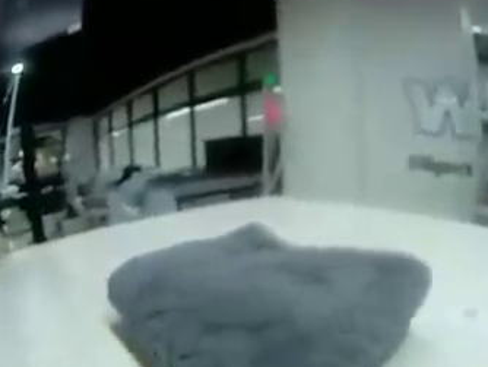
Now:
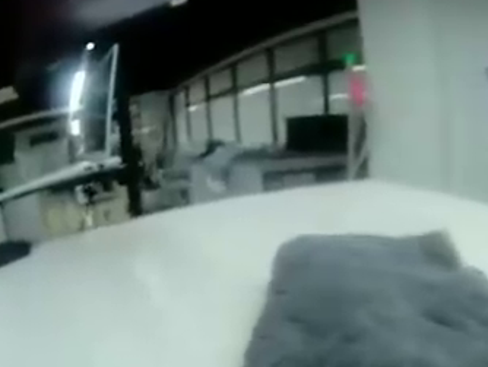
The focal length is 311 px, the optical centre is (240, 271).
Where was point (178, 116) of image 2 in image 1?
[102, 141]
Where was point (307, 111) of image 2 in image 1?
[225, 133]
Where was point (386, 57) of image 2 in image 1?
[303, 76]
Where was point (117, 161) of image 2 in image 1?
[13, 190]
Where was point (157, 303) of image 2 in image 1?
[26, 321]
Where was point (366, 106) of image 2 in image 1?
[281, 124]
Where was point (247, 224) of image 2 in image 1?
[130, 245]
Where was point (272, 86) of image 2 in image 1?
[192, 110]
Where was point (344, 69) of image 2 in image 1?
[261, 90]
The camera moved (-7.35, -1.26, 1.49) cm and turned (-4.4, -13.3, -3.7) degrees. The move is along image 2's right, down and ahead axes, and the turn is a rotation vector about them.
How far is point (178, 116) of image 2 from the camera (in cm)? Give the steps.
In image 1: (102, 141)
Lens distortion: too large to triangulate
Depth by eye ≈ 548.1 cm
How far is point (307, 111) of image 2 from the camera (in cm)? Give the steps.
In image 1: (225, 133)
Lens distortion: too large to triangulate
Depth by eye ≈ 359.2 cm
